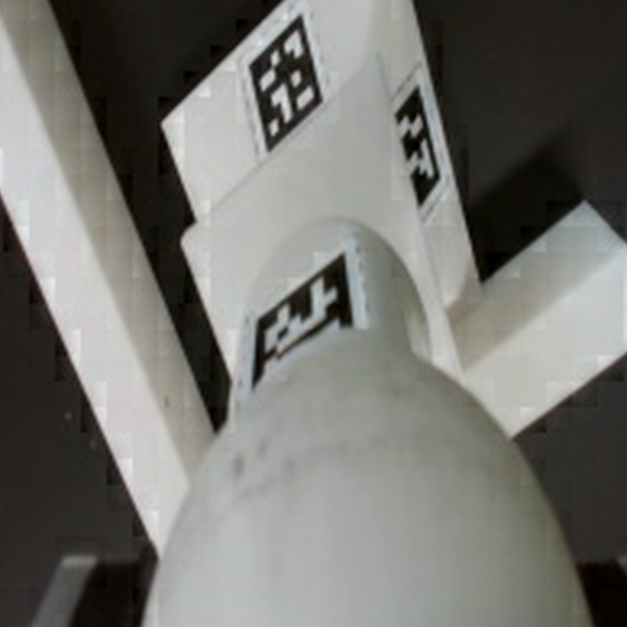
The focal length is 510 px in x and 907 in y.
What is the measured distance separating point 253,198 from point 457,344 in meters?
0.087

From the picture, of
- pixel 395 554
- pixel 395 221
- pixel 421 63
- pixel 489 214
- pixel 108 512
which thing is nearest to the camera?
pixel 395 554

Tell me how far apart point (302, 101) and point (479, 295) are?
0.251ft

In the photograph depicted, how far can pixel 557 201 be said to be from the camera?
0.187 meters

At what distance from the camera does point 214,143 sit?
17.0 cm

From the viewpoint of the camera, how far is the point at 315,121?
0.120 metres

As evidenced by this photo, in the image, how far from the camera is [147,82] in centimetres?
18.2

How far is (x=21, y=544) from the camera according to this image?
0.224 metres

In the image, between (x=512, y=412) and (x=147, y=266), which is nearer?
(x=512, y=412)

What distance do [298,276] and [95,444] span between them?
0.156m

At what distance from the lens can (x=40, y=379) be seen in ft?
0.680

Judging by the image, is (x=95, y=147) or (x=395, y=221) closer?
(x=395, y=221)

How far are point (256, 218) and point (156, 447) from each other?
0.262ft

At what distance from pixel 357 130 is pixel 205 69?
0.265ft

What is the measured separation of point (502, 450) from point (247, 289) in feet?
0.272

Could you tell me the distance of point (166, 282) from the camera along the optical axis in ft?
0.649

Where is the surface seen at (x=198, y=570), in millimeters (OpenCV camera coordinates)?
(-12, 15, 51)

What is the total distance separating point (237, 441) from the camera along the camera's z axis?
0.058 meters

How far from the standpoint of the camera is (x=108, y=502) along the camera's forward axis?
219 mm

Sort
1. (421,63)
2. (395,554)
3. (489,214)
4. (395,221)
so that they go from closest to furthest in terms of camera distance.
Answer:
(395,554)
(395,221)
(421,63)
(489,214)

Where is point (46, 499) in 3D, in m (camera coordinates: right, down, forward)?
(-0.113, 0.045, 0.219)

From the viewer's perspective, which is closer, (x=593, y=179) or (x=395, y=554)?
(x=395, y=554)

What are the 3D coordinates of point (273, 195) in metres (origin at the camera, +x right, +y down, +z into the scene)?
(-0.010, -0.016, 0.124)
